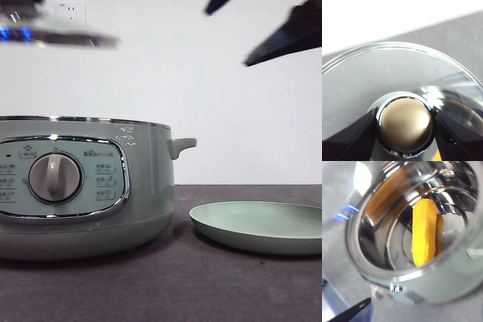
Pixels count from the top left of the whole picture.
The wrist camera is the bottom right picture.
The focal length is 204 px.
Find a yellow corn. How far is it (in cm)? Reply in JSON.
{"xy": [424, 231], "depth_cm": 32.7}
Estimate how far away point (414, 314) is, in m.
0.38
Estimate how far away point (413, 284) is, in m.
0.26
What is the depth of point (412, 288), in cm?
27.0
